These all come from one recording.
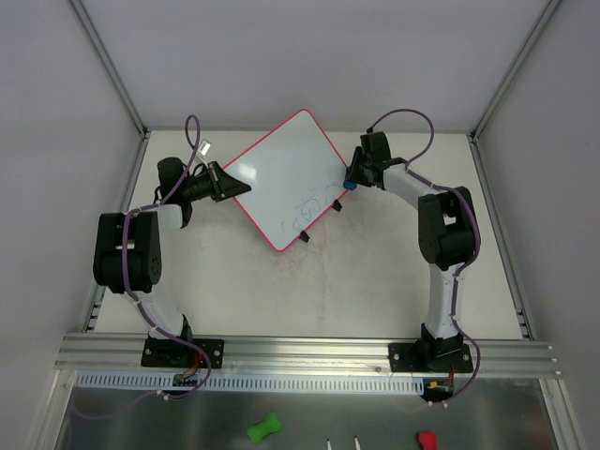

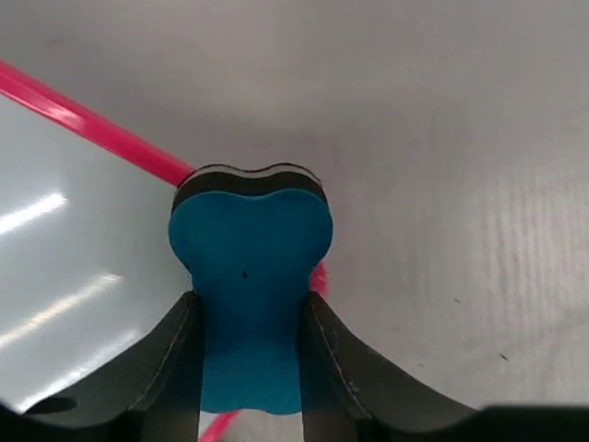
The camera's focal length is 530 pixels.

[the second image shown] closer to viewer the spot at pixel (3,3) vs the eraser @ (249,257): the eraser @ (249,257)
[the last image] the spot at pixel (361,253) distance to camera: 18.9 cm
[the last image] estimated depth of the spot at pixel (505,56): 17.6 cm
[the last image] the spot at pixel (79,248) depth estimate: 22.2 cm
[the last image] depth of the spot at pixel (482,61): 17.8 cm
